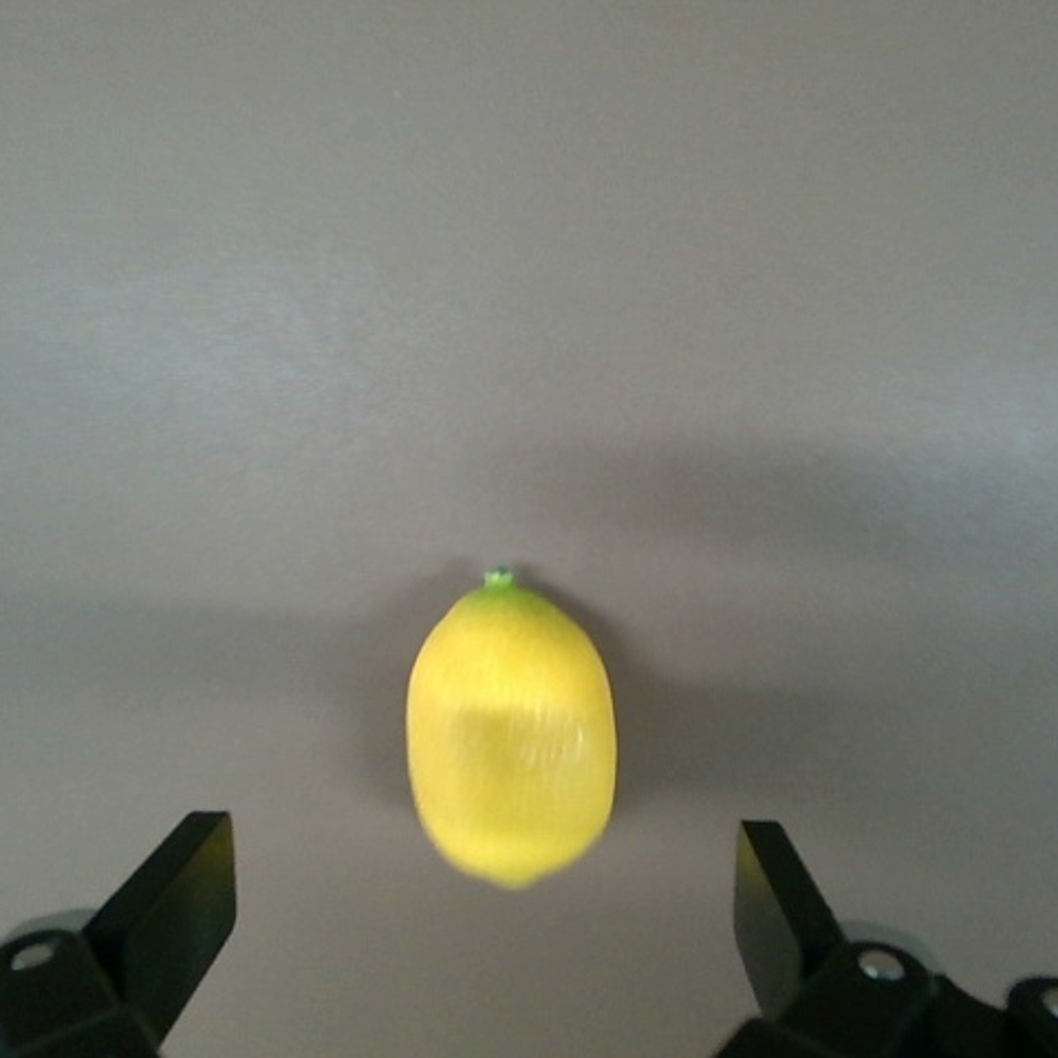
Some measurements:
how wide would u say the lemon is
Answer in cm. Just the number.
6.0
How much length does the lemon have? Answer in cm. Just the number.
9.3
Camera distance of the lemon? Answer in cm. Just the number.
23.3
